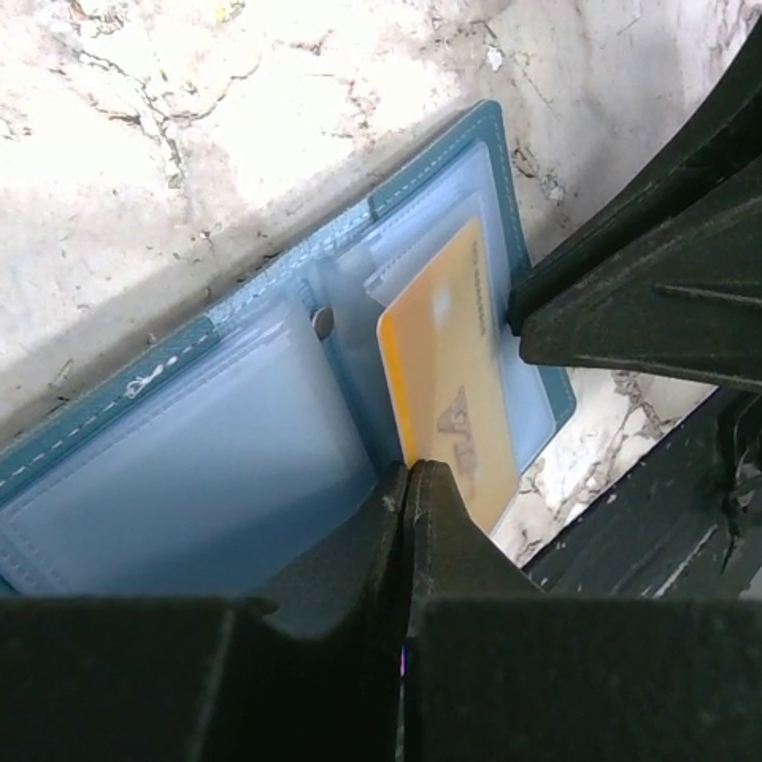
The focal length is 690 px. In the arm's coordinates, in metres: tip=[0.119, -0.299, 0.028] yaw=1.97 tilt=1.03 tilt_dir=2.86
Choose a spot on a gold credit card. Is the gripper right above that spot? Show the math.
Gold credit card: at (437, 334)
Spot straight below the gripper: (349, 458)
Error right in the image: about 0.012 m
Error up in the image: about 0.030 m
Image right, in the arm's axes = (cos(yaw), sin(yaw)) = (cos(1.97), sin(1.97)) = (-0.389, 0.921)
Image up, in the arm's axes = (-sin(yaw), cos(yaw)) = (-0.921, -0.389)
Move = error right * image right + error up * image up = 0.012 * (-0.389, 0.921) + 0.030 * (-0.921, -0.389) = (-0.032, -0.001) m
New position = tip + move = (0.119, -0.299) + (-0.032, -0.001) = (0.087, -0.300) m
Length of the move = sqrt((-0.032)^2 + (-0.001)^2) = 0.032 m
Lined up (within 0.02 m)? 0.032 >= 0.02, so no
